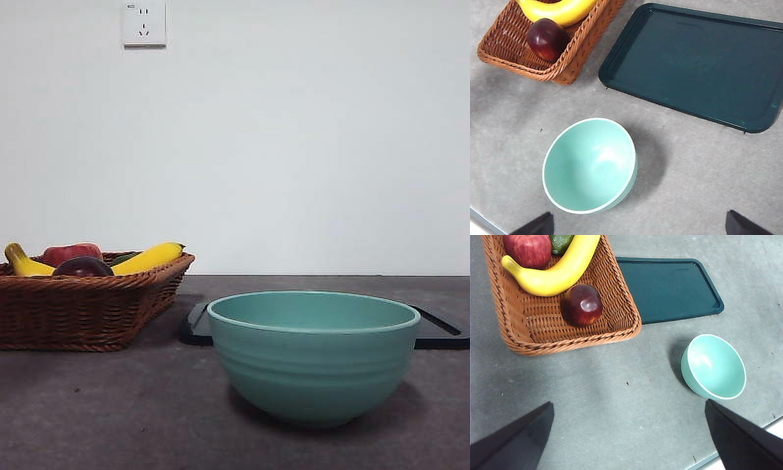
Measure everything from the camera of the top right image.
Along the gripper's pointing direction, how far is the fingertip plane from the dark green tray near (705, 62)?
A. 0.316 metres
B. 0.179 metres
A.
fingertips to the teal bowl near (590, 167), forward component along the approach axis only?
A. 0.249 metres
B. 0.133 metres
A.
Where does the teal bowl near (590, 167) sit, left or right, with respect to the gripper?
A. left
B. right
A.
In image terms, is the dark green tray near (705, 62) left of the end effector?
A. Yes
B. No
B.
